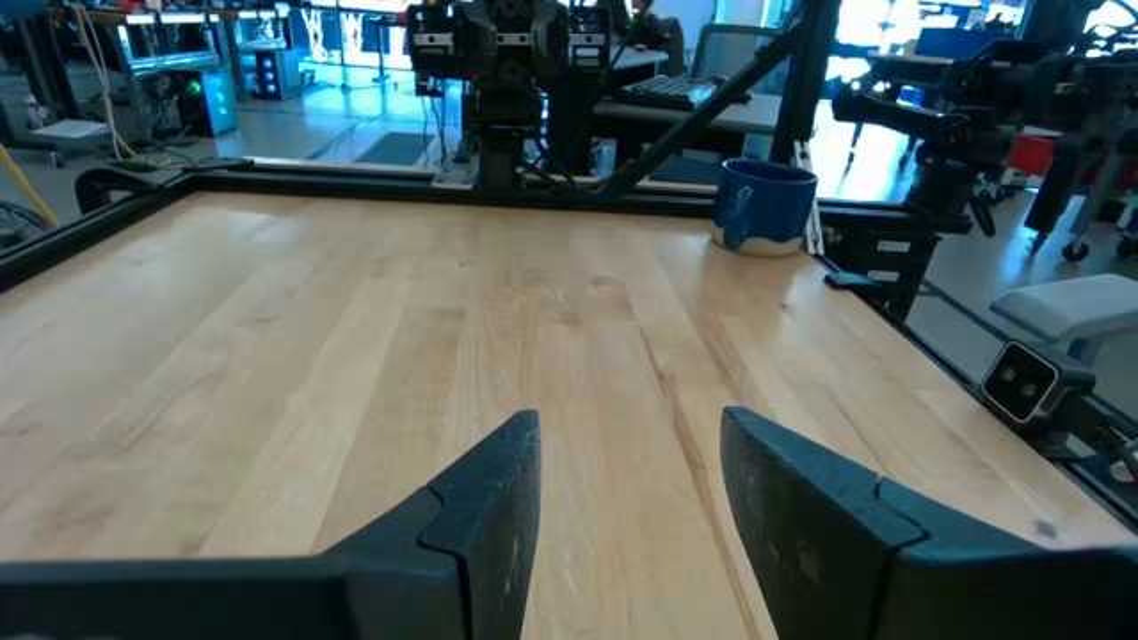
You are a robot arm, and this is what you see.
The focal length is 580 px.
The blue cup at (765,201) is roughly 9.7 cm across.
